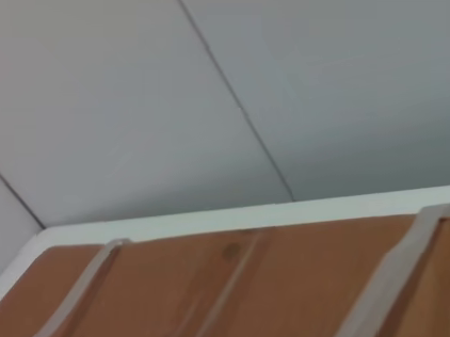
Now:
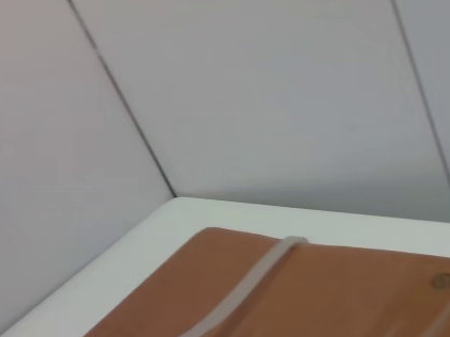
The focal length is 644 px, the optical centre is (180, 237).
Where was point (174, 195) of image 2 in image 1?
[42, 227]
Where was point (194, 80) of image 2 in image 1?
[32, 113]
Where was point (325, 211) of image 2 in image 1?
[178, 215]
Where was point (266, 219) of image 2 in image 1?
[127, 233]
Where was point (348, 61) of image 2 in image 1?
[162, 73]
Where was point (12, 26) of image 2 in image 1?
out of view
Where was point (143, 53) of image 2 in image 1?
out of view
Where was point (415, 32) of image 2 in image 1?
[210, 38]
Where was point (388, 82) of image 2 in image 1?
[201, 87]
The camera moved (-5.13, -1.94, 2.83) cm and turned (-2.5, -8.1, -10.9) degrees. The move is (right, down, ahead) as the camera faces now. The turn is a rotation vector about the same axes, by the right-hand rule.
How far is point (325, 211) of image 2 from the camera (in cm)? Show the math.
Same point in image 1: (178, 215)
Lens distortion: small
With the camera's turn undone = (178, 215) rotated by (2.5, 8.1, 10.9) degrees = (276, 195)
Disparity in x = 276 - 325 = -49 px
Pixels from centre = 276 - 180 = 96 px
Depth = (focal length * move right - pixels from centre * move ahead) / disparity = (644 * (-5.13) - 96 * 2.83) / (-49) = (-3303.72 - 271.68) / (-49) = -3575.4 / (-49) = 73.0 cm
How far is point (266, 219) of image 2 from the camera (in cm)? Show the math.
Same point in image 1: (127, 233)
Lens distortion: small
With the camera's turn undone = (127, 233) rotated by (2.5, 8.1, 10.9) degrees = (222, 204)
Disparity in x = 222 - 266 = -44 px
Pixels from centre = 222 - 180 = 42 px
Depth = (focal length * move right - pixels from centre * move ahead) / disparity = (644 * (-5.13) - 42 * 2.83) / (-44) = (-3303.72 - 118.86) / (-44) = -3422.58 / (-44) = 77.8 cm
